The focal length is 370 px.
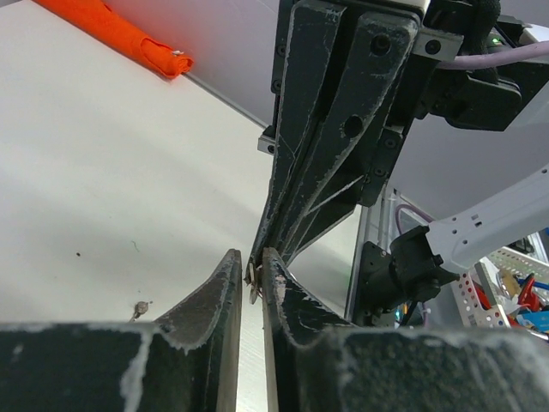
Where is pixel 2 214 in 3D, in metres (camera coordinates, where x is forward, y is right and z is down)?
(0.391, -0.301, 0.009)

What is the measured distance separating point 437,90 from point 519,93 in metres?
0.06

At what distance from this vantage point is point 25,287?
1.188ft

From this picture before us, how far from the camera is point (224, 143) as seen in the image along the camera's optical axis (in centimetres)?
64.8

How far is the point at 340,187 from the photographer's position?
0.18m

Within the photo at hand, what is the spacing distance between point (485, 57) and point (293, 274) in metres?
0.40

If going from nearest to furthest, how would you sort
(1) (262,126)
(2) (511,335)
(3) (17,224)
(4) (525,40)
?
(2) (511,335)
(4) (525,40)
(3) (17,224)
(1) (262,126)

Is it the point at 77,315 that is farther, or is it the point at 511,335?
the point at 77,315

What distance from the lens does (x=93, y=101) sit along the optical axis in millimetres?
552

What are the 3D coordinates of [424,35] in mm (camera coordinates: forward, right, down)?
(158, 63, -72)

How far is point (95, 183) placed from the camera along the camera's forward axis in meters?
0.47

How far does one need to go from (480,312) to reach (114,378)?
29.52 inches

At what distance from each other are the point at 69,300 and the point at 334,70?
1.181 ft

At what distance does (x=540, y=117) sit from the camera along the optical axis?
290 mm

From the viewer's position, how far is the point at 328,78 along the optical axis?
162mm

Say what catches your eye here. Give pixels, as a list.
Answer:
- purple cable (487, 58)
- key (254, 280)

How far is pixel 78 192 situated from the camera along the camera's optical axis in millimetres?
452

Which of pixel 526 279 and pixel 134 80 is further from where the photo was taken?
pixel 526 279
